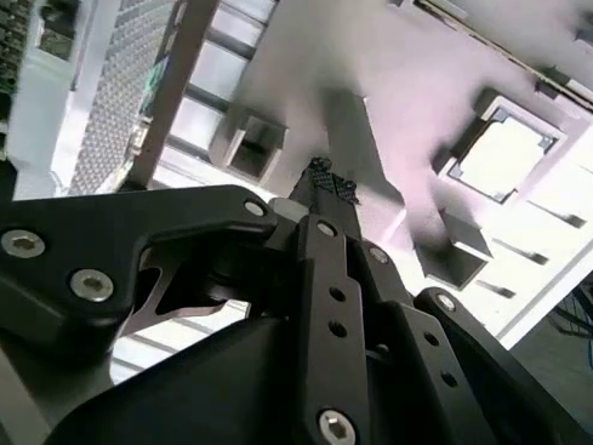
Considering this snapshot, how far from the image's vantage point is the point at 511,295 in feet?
1.340

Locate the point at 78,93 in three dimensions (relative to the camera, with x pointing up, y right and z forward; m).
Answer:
(0.042, -0.071, 0.155)

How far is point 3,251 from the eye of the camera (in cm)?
6.9

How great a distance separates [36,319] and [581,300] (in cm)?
136.0

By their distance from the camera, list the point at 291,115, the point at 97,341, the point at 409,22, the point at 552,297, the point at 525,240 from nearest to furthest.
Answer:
1. the point at 97,341
2. the point at 409,22
3. the point at 291,115
4. the point at 525,240
5. the point at 552,297

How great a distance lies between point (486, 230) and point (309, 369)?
329 mm

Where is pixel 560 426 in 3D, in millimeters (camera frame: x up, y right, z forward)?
(-38, 49, 89)

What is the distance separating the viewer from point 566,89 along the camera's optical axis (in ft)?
0.933

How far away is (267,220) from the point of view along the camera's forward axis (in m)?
0.115

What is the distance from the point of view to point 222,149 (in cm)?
33.8

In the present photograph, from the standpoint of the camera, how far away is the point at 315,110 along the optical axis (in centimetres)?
32.1

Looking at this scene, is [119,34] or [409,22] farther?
[409,22]

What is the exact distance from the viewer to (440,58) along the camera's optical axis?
302 mm

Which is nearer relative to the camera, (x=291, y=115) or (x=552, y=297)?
(x=291, y=115)

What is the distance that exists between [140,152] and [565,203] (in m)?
0.309

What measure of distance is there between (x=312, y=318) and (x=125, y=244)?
0.035 m

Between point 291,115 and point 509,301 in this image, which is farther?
point 509,301

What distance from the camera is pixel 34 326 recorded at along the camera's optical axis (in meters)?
0.067

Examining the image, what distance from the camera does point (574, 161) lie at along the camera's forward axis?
13.50 inches

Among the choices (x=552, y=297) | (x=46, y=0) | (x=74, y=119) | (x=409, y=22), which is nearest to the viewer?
(x=46, y=0)

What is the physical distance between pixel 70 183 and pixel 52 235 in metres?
0.130

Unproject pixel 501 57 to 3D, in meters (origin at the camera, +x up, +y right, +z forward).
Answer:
(0.102, 0.127, 0.300)

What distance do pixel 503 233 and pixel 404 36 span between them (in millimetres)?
173
